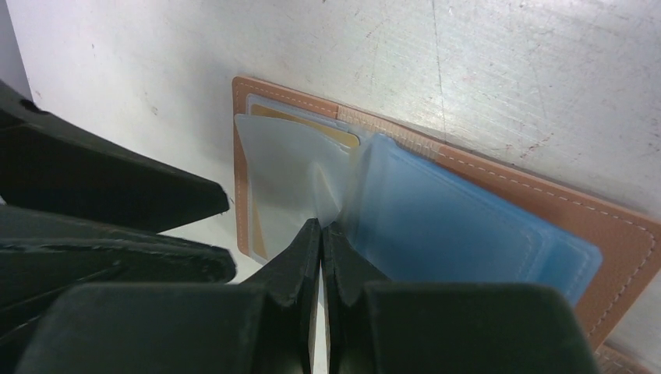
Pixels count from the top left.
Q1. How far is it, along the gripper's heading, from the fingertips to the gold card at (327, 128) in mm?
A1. roughly 21 mm

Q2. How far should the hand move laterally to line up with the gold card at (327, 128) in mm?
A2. right: 3 mm

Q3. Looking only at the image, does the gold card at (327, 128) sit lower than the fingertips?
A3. no

